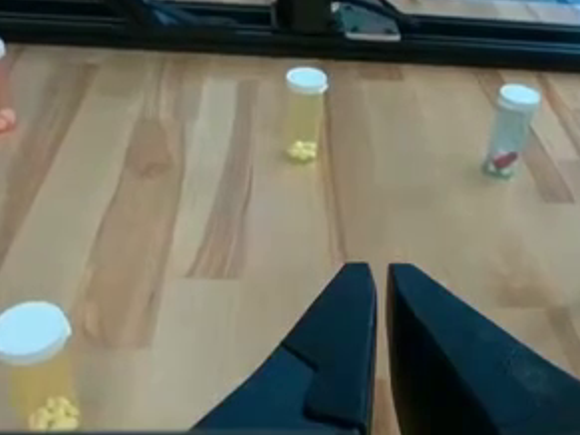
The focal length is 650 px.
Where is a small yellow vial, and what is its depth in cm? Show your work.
Position in the image: (305, 80)
Edges: (304, 162), (308, 69)
Size in the image = √((308 − 304)² + (162 − 69)²) = 93 px
Real size ≈ 6.5 cm
Depth = focal length × real size ÷ size in the image = 650 × 6.5 ÷ 93 = 45.4 cm
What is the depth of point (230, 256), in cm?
36.6
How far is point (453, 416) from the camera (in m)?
0.071
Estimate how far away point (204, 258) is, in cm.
36.3
